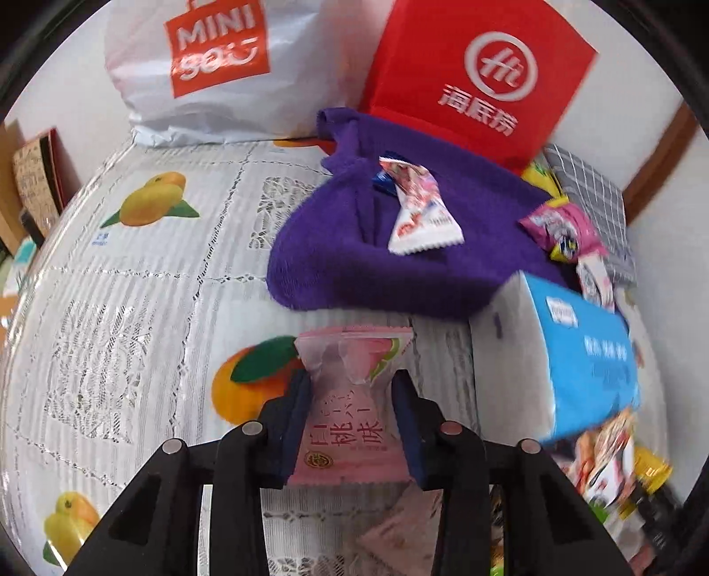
Is it the point at (271, 101) or the point at (239, 433) that's closer to the camera?
(A) the point at (271, 101) (B) the point at (239, 433)
Answer:
(B)
Quick one: depth of the point at (255, 203)?
(A) 17.3 centimetres (B) 8.3 centimetres
Answer:
(A)
Between the point at (239, 433) and the point at (271, 101), how far is it?
(A) 24.4 centimetres (B) 41.3 centimetres (C) 69.8 centimetres
Answer:
(A)
